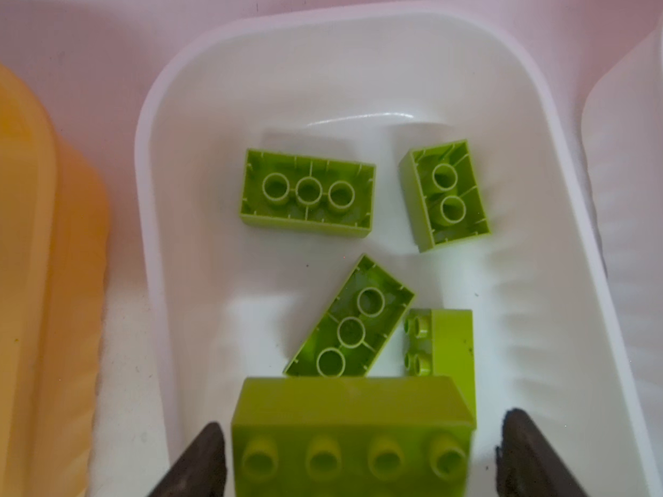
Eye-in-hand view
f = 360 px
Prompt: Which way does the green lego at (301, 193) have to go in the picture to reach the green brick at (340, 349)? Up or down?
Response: down

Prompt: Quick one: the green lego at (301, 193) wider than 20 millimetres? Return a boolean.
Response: true

